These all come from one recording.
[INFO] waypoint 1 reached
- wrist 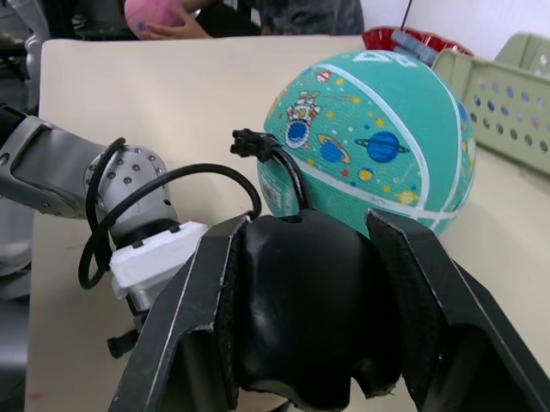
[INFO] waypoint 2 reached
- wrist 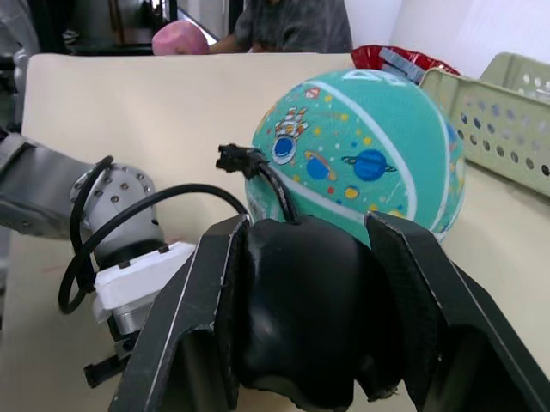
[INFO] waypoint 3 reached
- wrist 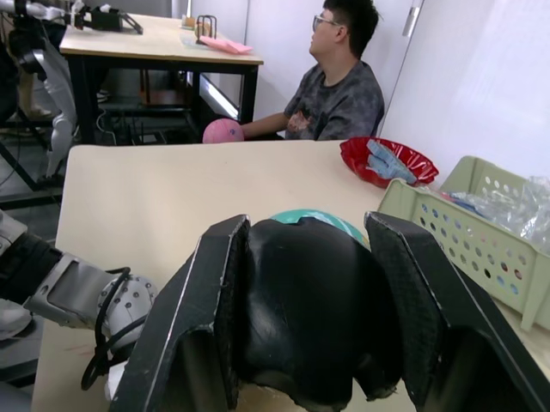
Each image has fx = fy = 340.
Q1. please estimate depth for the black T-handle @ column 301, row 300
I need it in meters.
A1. roughly 0.071m

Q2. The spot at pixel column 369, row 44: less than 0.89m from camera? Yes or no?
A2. no

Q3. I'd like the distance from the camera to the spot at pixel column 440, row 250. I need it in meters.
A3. roughly 0.070m

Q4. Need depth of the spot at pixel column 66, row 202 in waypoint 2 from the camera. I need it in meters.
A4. roughly 0.235m

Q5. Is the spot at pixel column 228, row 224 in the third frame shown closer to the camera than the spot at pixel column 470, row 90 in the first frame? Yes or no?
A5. yes

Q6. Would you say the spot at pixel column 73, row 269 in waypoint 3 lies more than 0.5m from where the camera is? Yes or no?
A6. no

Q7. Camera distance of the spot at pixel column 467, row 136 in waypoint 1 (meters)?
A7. roughly 0.233m

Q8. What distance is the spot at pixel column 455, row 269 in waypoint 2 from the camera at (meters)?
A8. roughly 0.065m

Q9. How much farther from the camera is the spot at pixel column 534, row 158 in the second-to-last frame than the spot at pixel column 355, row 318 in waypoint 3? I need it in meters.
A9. 0.337m

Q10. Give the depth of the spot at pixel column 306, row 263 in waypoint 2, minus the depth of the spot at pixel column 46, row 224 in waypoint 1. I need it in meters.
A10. -0.229m

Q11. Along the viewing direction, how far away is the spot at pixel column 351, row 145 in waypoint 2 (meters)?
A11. roughly 0.214m

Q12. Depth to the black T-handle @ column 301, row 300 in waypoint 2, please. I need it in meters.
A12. roughly 0.070m

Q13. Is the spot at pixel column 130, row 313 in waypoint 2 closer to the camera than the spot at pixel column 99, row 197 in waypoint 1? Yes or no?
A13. yes

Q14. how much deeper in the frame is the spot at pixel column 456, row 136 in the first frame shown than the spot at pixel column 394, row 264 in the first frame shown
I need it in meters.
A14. roughly 0.145m

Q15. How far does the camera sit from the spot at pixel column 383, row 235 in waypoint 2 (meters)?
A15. roughly 0.082m

